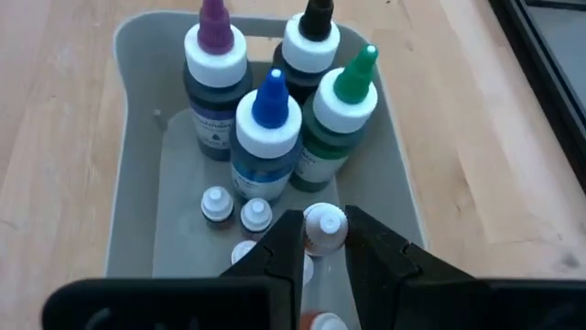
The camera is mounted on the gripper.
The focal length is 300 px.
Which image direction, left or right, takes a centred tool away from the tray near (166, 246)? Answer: Right
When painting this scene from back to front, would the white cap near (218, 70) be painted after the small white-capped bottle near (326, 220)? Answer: No
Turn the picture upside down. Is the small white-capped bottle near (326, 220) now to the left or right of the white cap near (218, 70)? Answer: Left
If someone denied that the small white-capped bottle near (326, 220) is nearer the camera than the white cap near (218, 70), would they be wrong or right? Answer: Wrong
